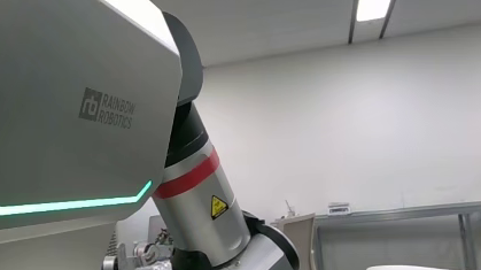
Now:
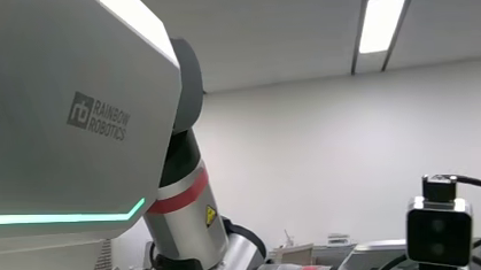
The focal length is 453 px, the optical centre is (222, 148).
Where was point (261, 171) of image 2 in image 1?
[260, 144]
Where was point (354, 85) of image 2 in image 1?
[351, 54]
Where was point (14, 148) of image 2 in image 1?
[33, 144]
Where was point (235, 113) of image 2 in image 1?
[233, 86]
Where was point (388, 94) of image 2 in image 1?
[386, 62]
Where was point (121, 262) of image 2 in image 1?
[126, 238]
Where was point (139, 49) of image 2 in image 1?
[141, 42]
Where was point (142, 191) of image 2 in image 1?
[149, 174]
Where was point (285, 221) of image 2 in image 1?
[286, 192]
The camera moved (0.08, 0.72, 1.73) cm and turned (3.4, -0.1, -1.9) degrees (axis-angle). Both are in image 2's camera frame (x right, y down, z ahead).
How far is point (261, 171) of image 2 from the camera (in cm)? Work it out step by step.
In image 1: (260, 144)
Lens distortion: small
Without the rotation = (260, 144) rotated by (-3.4, 0.1, 1.9) degrees = (261, 172)
Shift in y = 172 − 171 = 1 px, too small to triangulate
Depth by eye ≈ 536.1 cm
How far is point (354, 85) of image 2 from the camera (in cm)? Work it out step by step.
In image 1: (351, 54)
Lens distortion: small
Without the rotation = (351, 54) rotated by (-3.4, 0.1, 1.9) degrees = (353, 86)
Shift in x = 353 − 354 = -1 px, too small to triangulate
Depth by eye ≈ 524.7 cm
